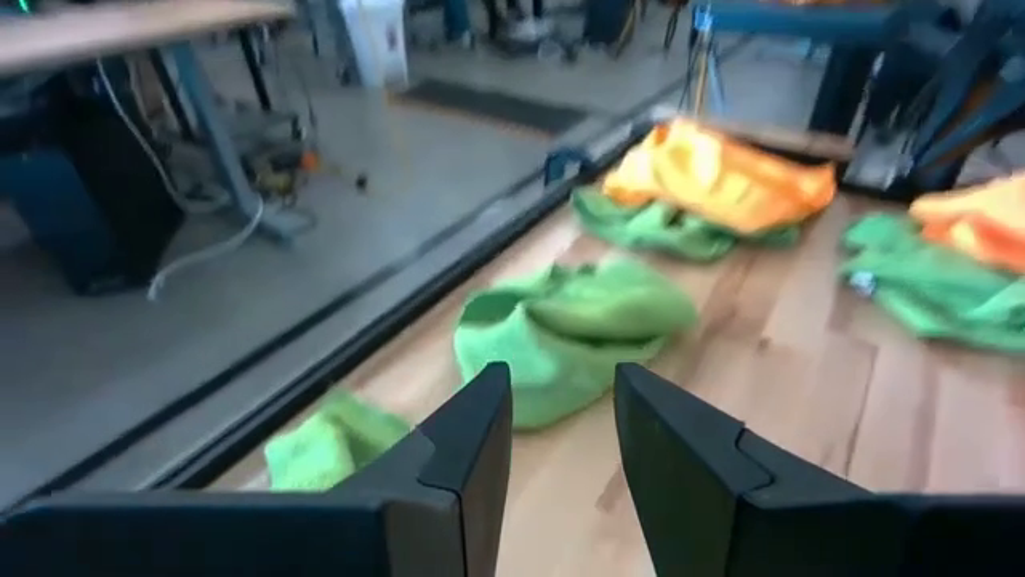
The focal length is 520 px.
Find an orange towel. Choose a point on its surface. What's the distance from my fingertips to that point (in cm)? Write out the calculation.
Where the fingertips would meet: pixel (565, 384), depth ≈ 11.0 cm
Orange towel: pixel (753, 191), depth ≈ 54.2 cm
Ahead = object depth - fingertip depth = 54.2 - 11.0 = 43.2 cm
Right of the fingertips ≈ 23.8 cm
Down from the fingertips ≈ -12.6 cm
Distance = sqrt(ahead^2 + right^2 + down^2) = sqrt(43.2^2 + 23.8^2 + (-12.6)^2) = 50.9 cm
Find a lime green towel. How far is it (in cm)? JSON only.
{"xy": [652, 226], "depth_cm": 57.5}
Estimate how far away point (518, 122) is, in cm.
333.2
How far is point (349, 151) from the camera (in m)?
3.067
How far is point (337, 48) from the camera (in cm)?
412.4
